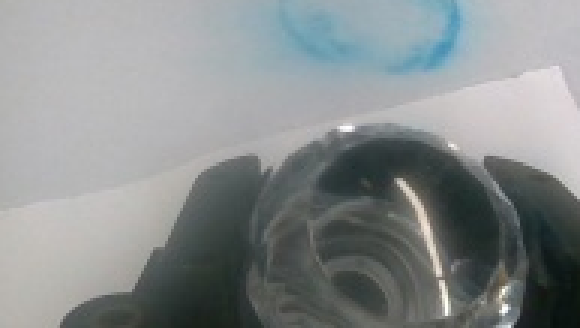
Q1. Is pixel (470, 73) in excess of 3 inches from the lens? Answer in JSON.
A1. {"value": true}

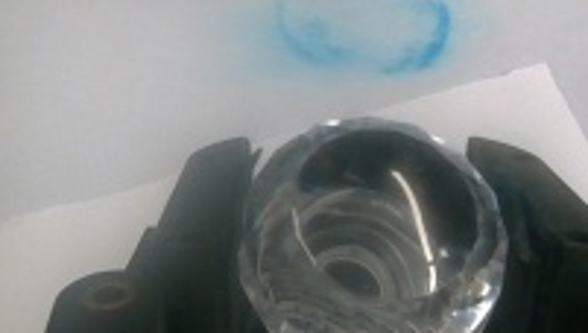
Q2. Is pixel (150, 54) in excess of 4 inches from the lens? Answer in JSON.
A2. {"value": true}

